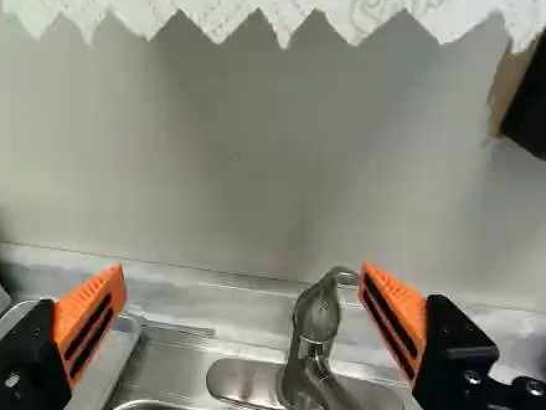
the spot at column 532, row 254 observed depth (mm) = 381
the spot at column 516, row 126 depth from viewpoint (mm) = 273
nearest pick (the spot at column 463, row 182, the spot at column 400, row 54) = spot at column 400, row 54
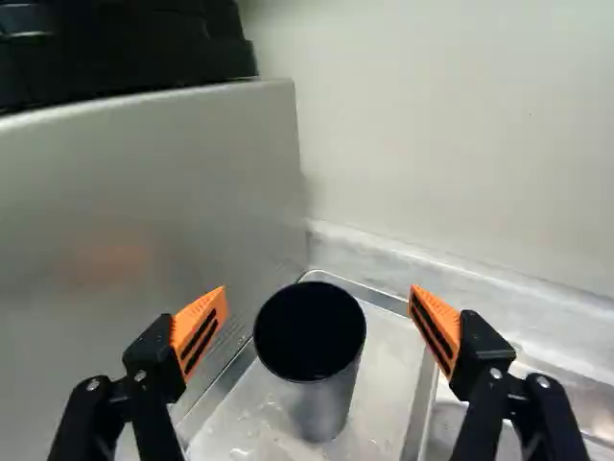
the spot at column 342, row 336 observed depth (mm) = 224
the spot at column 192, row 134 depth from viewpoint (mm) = 173
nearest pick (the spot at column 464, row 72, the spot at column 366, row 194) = spot at column 464, row 72
